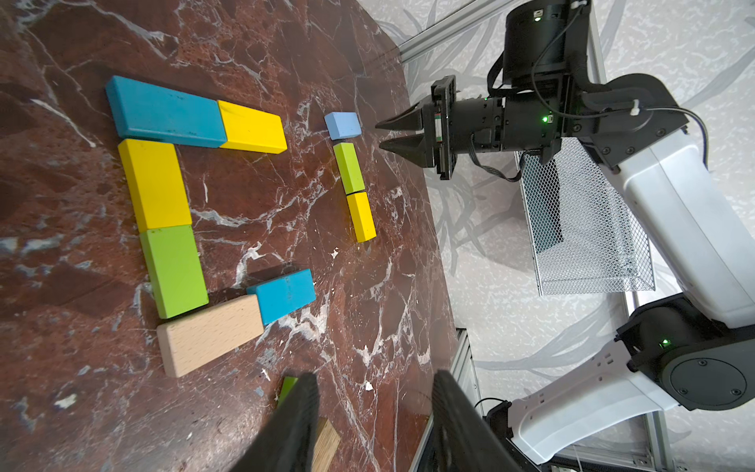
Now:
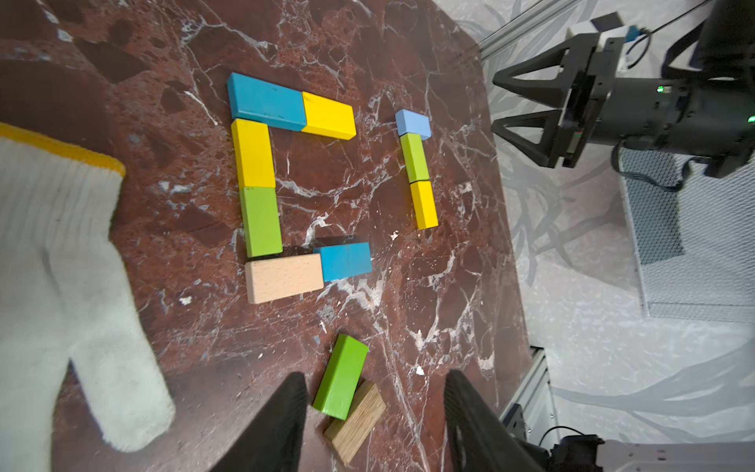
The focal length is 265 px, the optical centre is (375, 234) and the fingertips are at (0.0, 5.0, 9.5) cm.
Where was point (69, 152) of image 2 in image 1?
out of view
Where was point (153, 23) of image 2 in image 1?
out of view
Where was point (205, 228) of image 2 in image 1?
[90, 293]
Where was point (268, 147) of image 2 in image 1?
[177, 171]
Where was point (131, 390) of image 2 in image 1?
out of view
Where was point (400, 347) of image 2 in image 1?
[349, 368]
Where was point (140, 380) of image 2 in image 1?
out of view
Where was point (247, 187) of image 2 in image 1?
[151, 229]
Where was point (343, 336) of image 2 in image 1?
[289, 378]
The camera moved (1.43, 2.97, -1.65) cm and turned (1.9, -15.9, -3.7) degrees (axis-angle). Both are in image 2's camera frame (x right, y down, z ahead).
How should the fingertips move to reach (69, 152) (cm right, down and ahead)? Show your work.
In image 1: out of view, so can't triangulate
Estimated depth ~ 14.1 cm
Right of the camera ~ -16.3 cm
Down from the camera ~ -4.1 cm
From the fingertips = (right, down, depth) - fingertips = (-16.3, -4.1, 14.1) - (0.0, 5.0, 9.5) = (-16.3, -9.1, 4.6) cm
Would the fingertips close on that exact spot? no
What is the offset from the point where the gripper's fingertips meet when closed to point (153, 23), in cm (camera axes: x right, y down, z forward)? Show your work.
In image 1: out of view, so can't triangulate
Estimated depth ~ 18.3 cm
Right of the camera ~ -15.4 cm
Down from the camera ~ -13.7 cm
From the fingertips = (right, down, depth) - fingertips = (-15.4, -13.7, 18.3) - (0.0, 5.0, 9.5) = (-15.4, -18.7, 8.8) cm
Would the fingertips close on that exact spot? no
